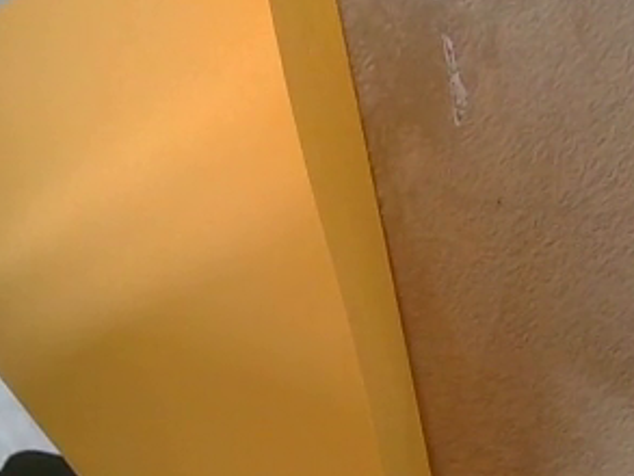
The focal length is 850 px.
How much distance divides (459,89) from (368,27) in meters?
0.021

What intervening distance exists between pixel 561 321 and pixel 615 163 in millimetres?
24

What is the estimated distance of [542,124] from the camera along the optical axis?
107mm

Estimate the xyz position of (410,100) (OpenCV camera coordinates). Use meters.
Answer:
(0.014, -0.020, 0.126)

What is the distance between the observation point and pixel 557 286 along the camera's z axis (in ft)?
0.363

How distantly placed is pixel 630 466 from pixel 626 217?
1.32 inches

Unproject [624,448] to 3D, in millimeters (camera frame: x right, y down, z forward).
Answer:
(40, 28, 107)

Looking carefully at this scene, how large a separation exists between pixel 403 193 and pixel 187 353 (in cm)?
4.2

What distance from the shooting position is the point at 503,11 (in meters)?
0.108

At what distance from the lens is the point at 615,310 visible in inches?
4.08

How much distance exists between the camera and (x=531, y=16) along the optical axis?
10.4 cm

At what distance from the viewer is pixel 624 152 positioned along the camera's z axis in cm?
9.7

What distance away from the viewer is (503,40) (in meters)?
0.109

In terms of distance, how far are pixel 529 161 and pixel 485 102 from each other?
0.010 m

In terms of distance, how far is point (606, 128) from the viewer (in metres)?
0.099

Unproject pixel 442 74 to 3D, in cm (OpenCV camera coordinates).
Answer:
(1.8, -2.3, 11.9)

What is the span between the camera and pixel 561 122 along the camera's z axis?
0.104 m
